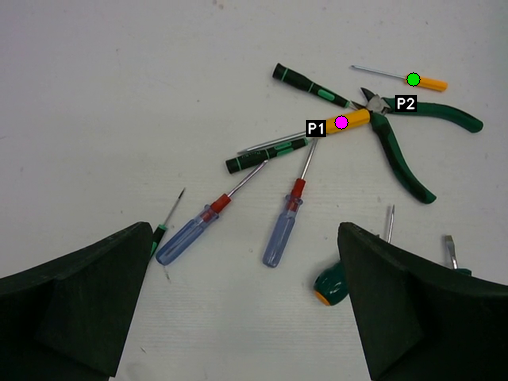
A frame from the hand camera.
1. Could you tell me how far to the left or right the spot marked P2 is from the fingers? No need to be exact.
197 millimetres right.
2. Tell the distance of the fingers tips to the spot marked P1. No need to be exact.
251 millimetres.
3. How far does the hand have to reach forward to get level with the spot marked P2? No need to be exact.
262 millimetres.
